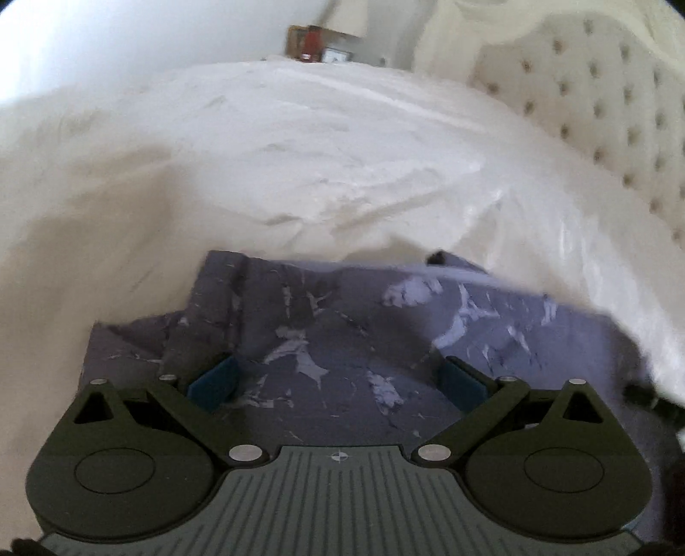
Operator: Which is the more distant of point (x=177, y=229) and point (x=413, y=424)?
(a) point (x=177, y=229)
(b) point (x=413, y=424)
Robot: a
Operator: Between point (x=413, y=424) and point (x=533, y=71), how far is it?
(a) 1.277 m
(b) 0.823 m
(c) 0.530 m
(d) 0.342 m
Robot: a
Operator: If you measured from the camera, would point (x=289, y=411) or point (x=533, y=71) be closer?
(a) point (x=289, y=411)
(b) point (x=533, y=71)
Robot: a
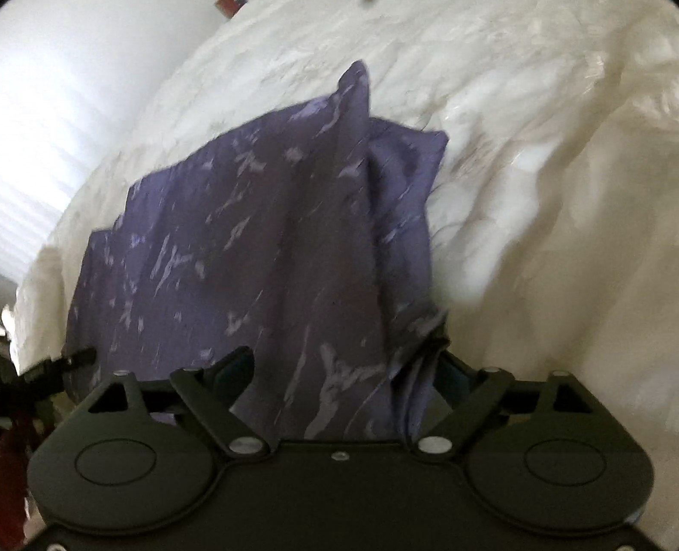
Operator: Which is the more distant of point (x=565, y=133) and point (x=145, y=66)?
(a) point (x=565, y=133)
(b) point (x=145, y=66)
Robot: b
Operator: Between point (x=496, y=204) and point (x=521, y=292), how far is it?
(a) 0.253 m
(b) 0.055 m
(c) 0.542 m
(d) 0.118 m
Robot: b
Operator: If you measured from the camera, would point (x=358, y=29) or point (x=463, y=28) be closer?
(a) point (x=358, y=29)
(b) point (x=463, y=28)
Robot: b
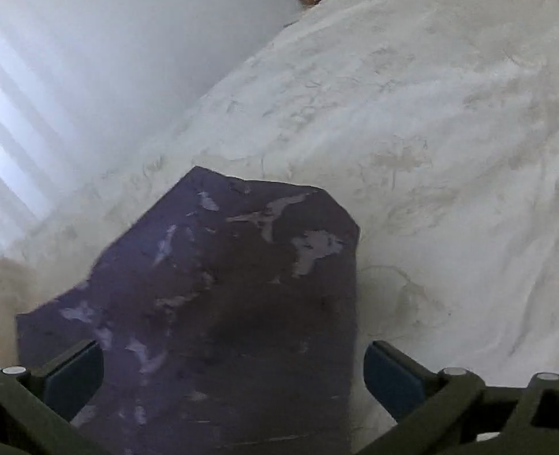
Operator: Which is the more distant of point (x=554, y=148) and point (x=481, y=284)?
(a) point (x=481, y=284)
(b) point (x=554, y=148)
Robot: b
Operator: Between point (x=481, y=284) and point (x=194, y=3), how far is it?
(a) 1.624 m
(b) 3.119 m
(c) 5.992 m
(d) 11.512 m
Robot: a
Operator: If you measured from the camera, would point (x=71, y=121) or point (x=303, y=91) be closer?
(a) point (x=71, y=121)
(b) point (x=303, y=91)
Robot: b
